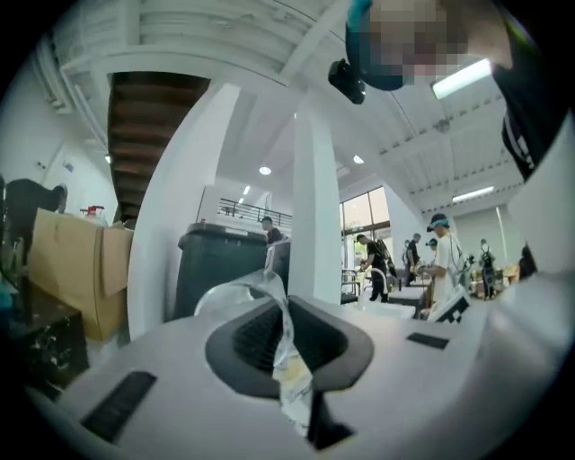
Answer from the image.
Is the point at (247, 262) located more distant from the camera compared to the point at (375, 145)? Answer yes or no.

No

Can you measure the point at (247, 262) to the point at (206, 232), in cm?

30.4cm

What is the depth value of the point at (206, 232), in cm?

68.2cm

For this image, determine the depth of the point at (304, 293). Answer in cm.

65.3cm

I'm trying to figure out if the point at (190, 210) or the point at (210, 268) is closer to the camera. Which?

The point at (210, 268)

